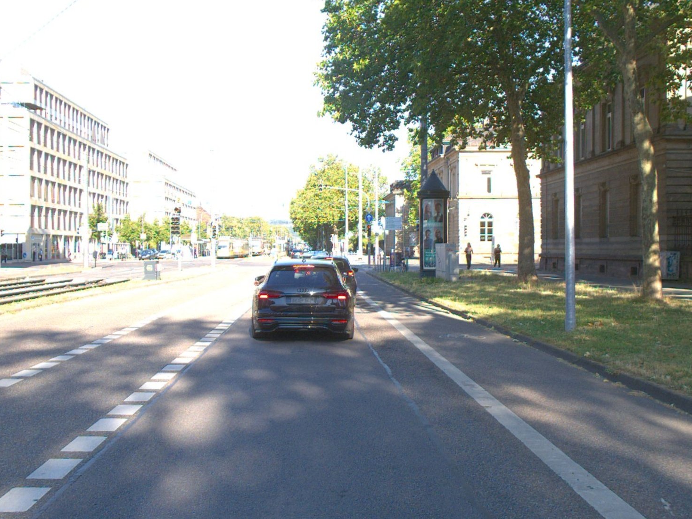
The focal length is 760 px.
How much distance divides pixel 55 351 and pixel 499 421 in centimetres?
747

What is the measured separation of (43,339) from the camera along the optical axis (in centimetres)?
1313

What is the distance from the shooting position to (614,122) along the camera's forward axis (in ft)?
114

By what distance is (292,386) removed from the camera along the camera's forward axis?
8827 mm

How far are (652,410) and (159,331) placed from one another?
982cm

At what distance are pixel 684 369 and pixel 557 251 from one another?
3430cm

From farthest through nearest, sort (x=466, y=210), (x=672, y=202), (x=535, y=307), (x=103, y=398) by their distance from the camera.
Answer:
(x=466, y=210) > (x=672, y=202) > (x=535, y=307) > (x=103, y=398)

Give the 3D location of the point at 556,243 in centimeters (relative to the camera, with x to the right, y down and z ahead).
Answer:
(1176, -85, 4279)

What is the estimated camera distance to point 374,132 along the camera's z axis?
31499 mm

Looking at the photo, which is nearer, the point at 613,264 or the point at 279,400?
the point at 279,400

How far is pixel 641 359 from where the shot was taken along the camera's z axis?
32.8ft

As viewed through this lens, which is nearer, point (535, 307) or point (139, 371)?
point (139, 371)

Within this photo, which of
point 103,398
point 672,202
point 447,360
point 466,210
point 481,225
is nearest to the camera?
point 103,398

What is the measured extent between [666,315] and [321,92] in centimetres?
1607

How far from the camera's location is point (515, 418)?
7.42m

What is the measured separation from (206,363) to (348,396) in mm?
3162

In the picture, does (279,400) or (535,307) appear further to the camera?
(535,307)

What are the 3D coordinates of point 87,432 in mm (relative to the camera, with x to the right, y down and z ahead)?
(-2249, 1430, 6581)

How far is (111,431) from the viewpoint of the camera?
6563 mm

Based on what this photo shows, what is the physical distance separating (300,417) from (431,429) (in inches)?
51.2

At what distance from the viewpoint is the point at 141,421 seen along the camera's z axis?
274 inches

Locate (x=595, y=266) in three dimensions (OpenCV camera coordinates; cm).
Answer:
(1200, 33, 3688)

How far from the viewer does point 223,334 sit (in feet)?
47.6
